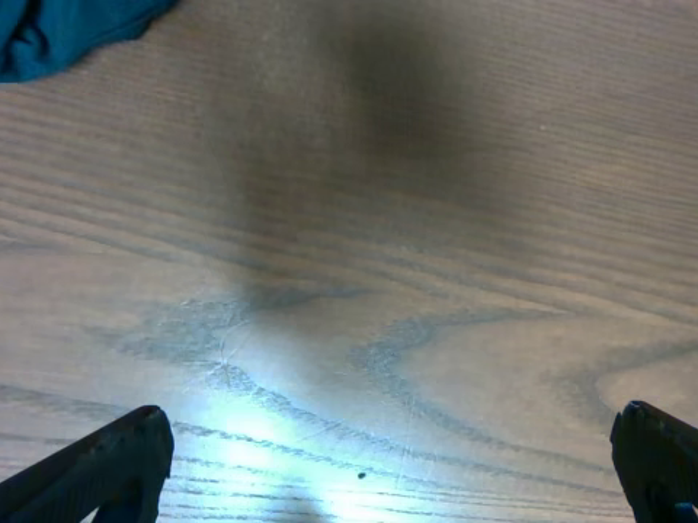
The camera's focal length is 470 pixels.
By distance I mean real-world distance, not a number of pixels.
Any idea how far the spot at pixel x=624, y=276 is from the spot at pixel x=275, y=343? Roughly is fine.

0.19 m

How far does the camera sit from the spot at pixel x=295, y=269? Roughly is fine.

0.23 m

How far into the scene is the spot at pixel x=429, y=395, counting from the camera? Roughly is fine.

0.23 m

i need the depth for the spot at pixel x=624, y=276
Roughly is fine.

0.24 m

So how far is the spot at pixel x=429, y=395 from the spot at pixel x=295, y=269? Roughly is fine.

0.09 m

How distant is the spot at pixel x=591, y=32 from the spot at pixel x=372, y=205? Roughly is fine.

0.16 m

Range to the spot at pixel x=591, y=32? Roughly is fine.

0.25 m

